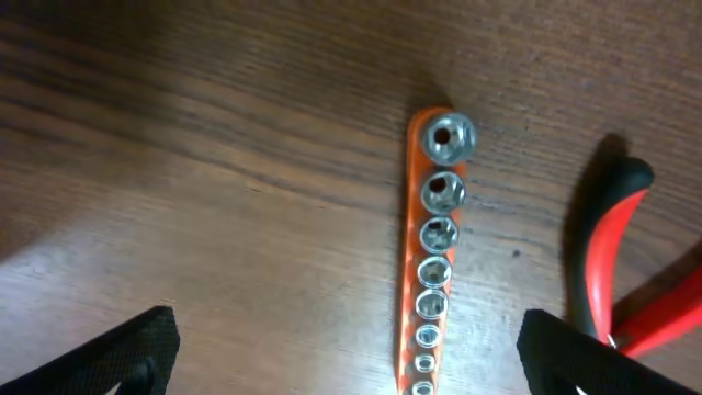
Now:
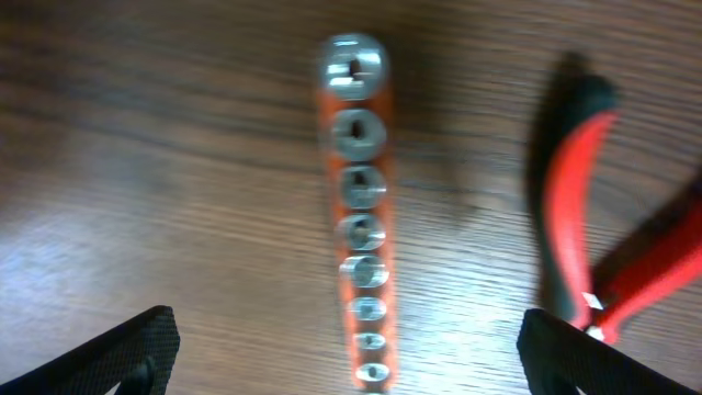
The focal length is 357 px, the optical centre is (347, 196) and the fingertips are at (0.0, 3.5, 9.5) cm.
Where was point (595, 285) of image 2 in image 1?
[612, 326]
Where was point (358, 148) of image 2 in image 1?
[440, 202]
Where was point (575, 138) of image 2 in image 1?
[615, 207]
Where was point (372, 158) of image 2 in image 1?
[450, 211]
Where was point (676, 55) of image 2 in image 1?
[698, 145]
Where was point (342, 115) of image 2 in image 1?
[432, 175]
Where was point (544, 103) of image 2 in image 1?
[586, 172]
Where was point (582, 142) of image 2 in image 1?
[623, 210]
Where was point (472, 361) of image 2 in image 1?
[499, 384]
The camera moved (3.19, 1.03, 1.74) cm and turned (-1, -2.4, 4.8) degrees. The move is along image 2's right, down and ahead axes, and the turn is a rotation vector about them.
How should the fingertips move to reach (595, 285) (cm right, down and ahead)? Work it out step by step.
In image 1: (612, 326)
Lens distortion: small
Corrected for the turn = (612, 326) rotated by (1, 2.4, -4.8) degrees = (644, 299)
Parallax in x = 644 - 595 = 49 px
Pixels from centre = 644 - 347 = 297 px
Depth = (focal length * move right - pixels from centre * move ahead) / parallax = (357 * 3.19 - 297 * 1.74) / 49 = (1138.83 - 516.78) / 49 = 622.05 / 49 = 12.7 cm
Right of the camera = (x - centre x) * depth / focal length = (595 - 347) * 12.7 / 357 = 8.8 cm
Down from the camera = (y - centre y) * depth / focal length = (285 - 196) * 12.7 / 357 = 3.2 cm
From the fingertips = (right, down, depth) - fingertips = (8.8, 3.2, 12.7) - (0.0, 3.5, 9.5) = (8.8, -0.3, 3.2) cm
Is that point where the fingertips would close? no
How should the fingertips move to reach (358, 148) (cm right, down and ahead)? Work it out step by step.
In image 1: (440, 202)
Lens distortion: small
Corrected for the turn = (440, 202) rotated by (1, 2.4, -4.8) degrees = (456, 187)
Parallax in x = 456 - 358 = 98 px
Pixels from centre = 456 - 347 = 109 px
Depth = (focal length * move right - pixels from centre * move ahead) / parallax = (357 * 3.19 - 109 * 1.74) / 98 = (1138.83 - 189.66) / 98 = 949.17 / 98 = 9.7 cm
Right of the camera = (x - centre x) * depth / focal length = (358 - 347) * 9.7 / 357 = 0.3 cm
Down from the camera = (y - centre y) * depth / focal length = (148 - 196) * 9.7 / 357 = -1.3 cm
From the fingertips = (right, down, depth) - fingertips = (0.3, -1.3, 9.7) - (0.0, 3.5, 9.5) = (0.3, -4.8, 0.2) cm
Is that point where the fingertips would close? no
